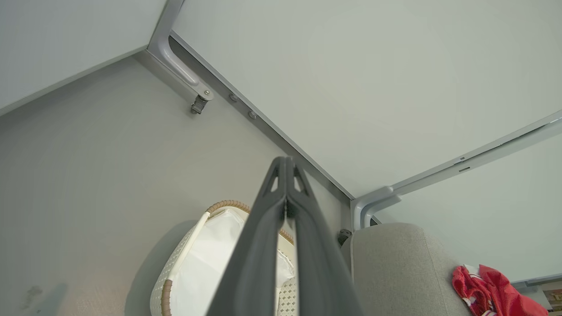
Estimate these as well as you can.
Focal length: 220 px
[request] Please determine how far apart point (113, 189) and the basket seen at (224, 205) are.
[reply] 9.2 inches
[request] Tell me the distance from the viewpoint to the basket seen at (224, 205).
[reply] 16.5 inches
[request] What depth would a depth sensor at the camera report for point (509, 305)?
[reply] 17.2 inches
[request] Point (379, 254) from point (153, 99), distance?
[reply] 30.0 inches
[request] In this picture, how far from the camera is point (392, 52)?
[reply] 22.1 inches
